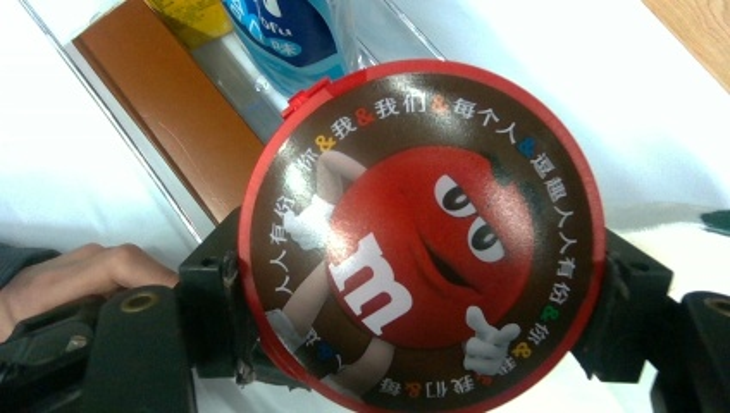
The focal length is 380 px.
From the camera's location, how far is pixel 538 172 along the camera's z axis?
73mm

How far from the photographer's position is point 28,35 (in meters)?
0.284

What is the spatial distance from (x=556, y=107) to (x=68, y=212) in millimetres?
361

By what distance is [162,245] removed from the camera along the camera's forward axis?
26.5 cm

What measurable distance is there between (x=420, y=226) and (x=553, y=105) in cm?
24.1

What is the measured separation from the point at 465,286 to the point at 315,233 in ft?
0.105

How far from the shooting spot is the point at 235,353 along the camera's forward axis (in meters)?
0.073

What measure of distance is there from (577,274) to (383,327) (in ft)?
0.132

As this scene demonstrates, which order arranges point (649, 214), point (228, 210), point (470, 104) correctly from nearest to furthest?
point (470, 104), point (228, 210), point (649, 214)

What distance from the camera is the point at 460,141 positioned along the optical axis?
0.239ft

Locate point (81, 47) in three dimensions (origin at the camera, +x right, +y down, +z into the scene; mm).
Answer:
(-165, -93, 217)

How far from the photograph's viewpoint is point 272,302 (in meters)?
0.076

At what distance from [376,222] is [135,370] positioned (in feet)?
0.150

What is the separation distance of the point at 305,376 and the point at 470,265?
0.133ft

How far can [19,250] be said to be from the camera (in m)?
0.222

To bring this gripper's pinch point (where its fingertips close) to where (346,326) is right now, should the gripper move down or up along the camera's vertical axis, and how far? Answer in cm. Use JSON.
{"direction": "down", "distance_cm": 1.8}

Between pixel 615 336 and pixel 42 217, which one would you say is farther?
pixel 42 217

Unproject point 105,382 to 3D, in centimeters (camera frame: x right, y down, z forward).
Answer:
(-3.4, 2.3, 4.9)

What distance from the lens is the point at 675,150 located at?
0.260 m

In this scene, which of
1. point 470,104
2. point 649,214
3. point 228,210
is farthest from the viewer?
point 649,214

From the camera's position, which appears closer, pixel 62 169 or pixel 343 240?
pixel 343 240

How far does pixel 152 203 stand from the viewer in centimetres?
26.9

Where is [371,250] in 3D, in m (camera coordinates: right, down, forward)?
(0.001, 0.009, 0.075)

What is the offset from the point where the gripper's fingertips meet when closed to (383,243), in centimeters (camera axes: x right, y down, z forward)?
(-0.5, 0.1, -3.7)

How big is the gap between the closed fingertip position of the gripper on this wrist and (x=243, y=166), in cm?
12.3

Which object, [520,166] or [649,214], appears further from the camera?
[649,214]

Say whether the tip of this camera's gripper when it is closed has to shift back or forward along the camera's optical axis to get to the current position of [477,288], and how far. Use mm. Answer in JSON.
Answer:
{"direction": "back", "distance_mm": 37}
